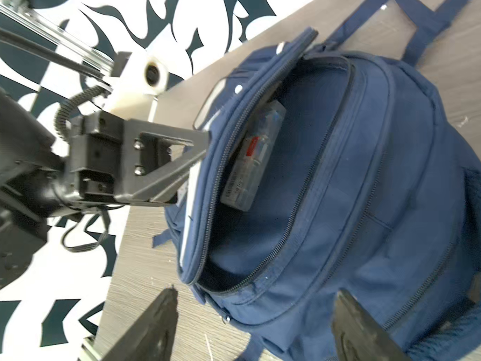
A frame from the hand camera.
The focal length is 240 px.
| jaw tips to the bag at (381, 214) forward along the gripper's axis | 6 centimetres. |
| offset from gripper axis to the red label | 0 centimetres left, 2 centimetres up. |
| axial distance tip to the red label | 11 centimetres. |
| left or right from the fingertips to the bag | Right. |
